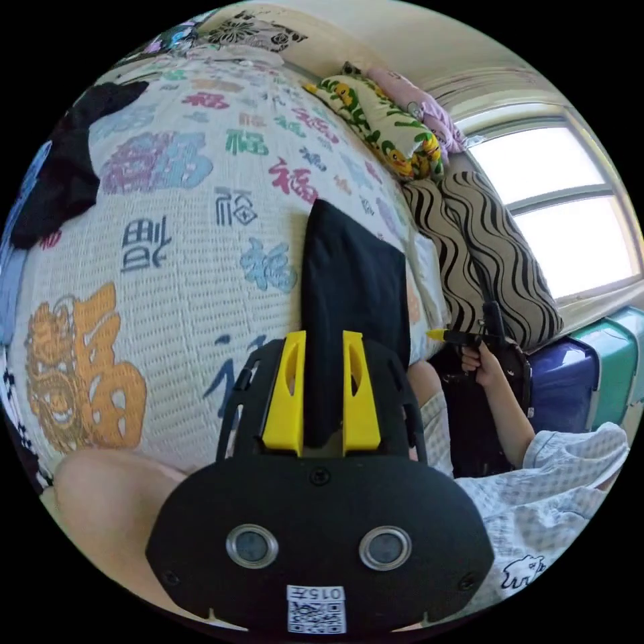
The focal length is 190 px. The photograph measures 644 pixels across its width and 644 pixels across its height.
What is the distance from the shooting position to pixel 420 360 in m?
0.514

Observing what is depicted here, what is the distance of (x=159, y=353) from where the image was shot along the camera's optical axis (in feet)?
0.481

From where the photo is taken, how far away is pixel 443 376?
661mm

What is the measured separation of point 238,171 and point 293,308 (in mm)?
252

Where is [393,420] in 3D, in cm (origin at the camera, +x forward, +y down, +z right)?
(6.7, 3.6, 2.8)

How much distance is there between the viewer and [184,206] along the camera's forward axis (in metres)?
0.170

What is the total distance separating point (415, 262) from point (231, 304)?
63.2 centimetres

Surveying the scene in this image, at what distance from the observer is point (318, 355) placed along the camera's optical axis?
0.821 feet

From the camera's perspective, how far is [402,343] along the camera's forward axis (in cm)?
43.2

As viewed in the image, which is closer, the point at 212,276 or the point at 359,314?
the point at 212,276

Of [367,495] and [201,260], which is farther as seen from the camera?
[201,260]

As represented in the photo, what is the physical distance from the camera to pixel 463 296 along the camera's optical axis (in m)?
0.783

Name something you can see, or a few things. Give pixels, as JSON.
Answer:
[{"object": "bed", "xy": [168, 221]}]

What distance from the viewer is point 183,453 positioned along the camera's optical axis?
140mm

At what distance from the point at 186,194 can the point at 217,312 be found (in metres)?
0.176

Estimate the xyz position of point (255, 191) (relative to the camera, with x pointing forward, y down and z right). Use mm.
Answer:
(243, -220, -109)

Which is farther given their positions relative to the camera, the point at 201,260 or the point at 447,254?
the point at 447,254

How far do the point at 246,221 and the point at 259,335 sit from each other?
16.4cm
